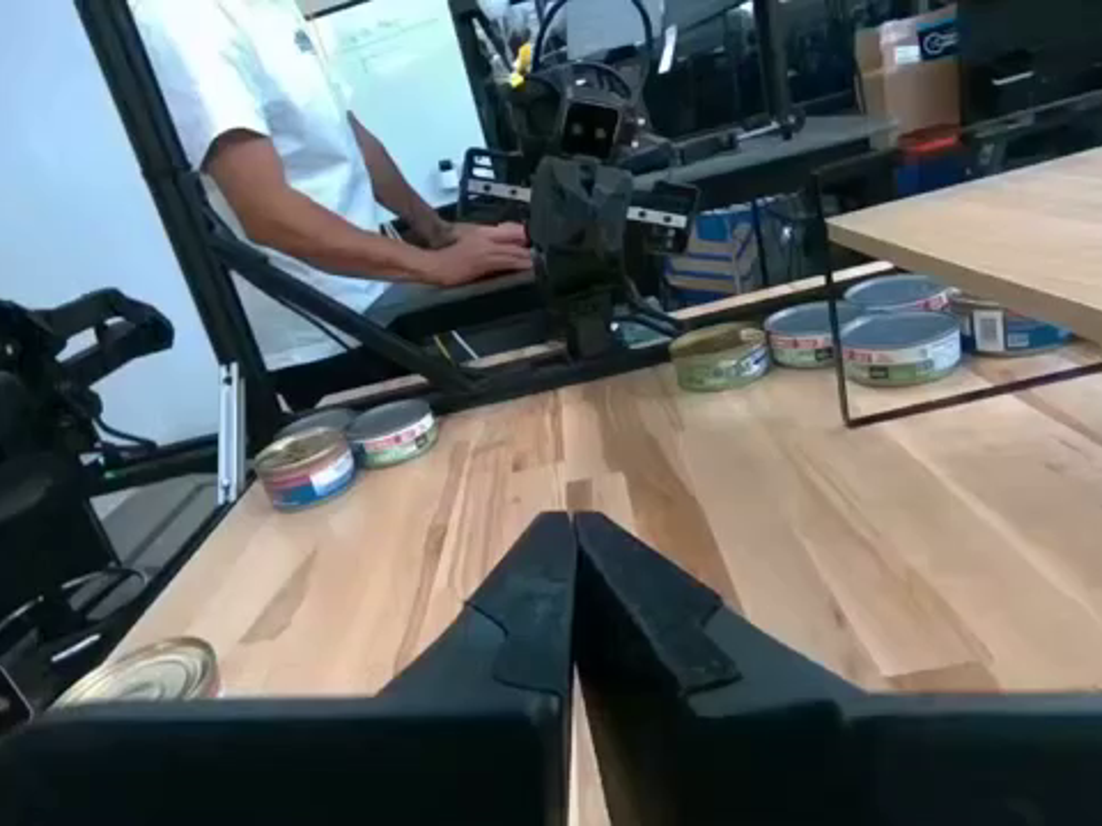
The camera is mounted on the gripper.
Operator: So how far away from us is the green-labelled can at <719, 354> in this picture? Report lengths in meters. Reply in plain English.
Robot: The range from the camera to the green-labelled can at <719, 354> is 0.645 meters.
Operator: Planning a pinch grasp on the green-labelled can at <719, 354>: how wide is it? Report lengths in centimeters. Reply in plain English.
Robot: The span of the green-labelled can at <719, 354> from edge to edge is 7.8 centimeters.
